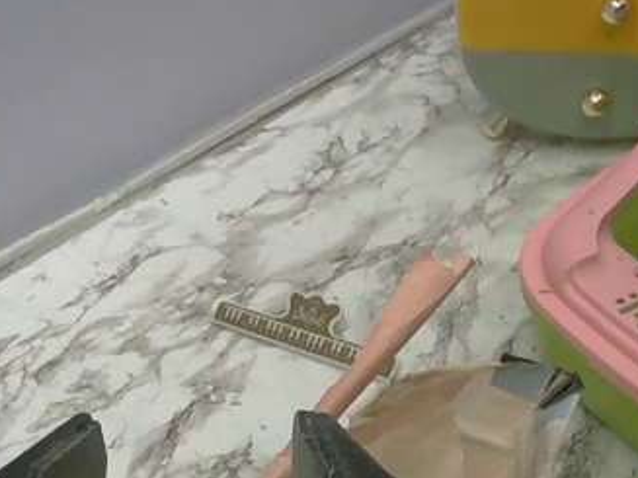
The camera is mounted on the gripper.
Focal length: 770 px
Looking at the point at (367, 96) and the point at (496, 356), what sits nearer the lens is the point at (496, 356).
The depth of the point at (307, 129) is 0.770 meters.
Measured in 3D, the distance from the point at (328, 2) to the point at (367, 96) is 0.110 meters.
A straight line from the point at (307, 129) to the point at (416, 174) would be 0.129 meters long.
The direct distance between the point at (512, 471) and the point at (496, 356) works out to 0.243 meters.
